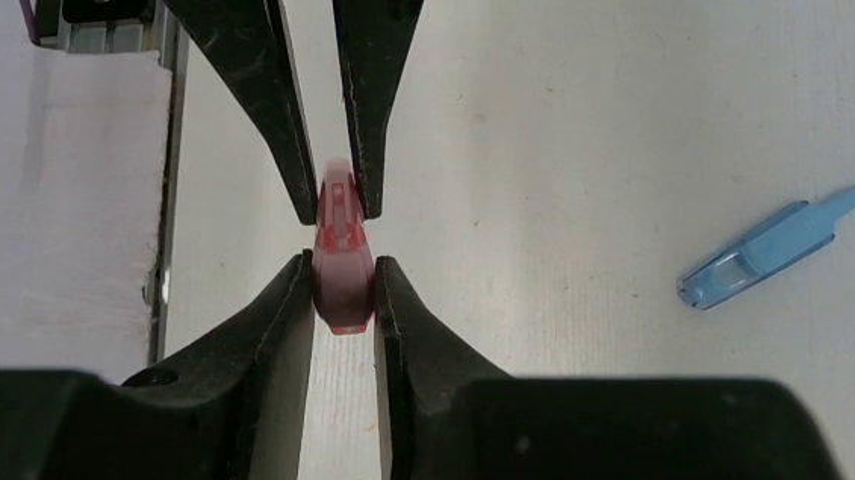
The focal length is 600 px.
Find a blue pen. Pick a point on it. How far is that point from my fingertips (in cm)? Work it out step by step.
Where the fingertips would meet: at (346, 268), depth ~ 14.9 cm
Blue pen: at (799, 230), depth ~ 31.9 cm
Forward = object depth - fingertip depth = 31.9 - 14.9 = 17.0 cm
Right of the fingertips ~ 23.9 cm
Down from the fingertips ~ -0.1 cm
Total distance = sqrt(forward**2 + right**2 + down**2) = sqrt(17.0**2 + 23.9**2 + (-0.1)**2) = 29.3 cm
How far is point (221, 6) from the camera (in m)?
0.114
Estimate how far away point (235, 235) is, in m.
0.393
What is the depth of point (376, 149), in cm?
15.8
